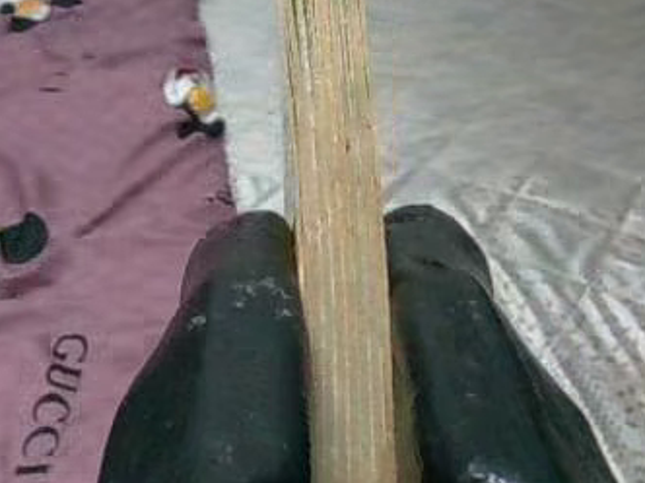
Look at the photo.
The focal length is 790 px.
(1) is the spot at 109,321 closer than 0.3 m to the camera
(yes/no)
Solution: No.
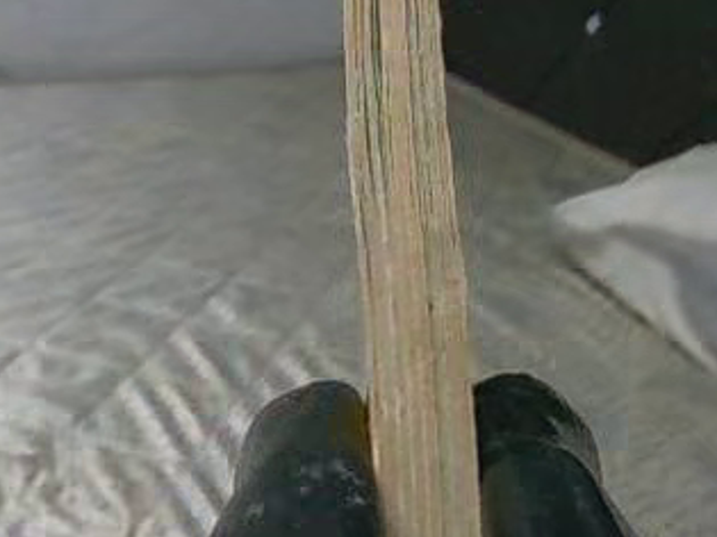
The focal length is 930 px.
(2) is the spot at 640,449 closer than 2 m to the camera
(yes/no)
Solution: Yes.
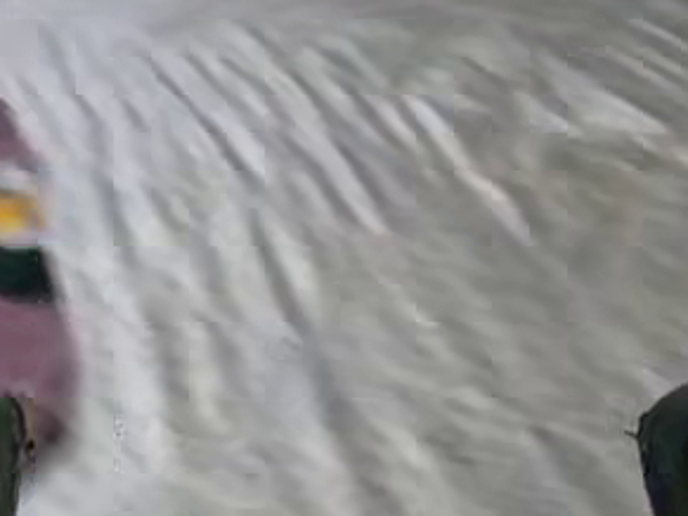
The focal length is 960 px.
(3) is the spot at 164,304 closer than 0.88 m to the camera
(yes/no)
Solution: Yes.
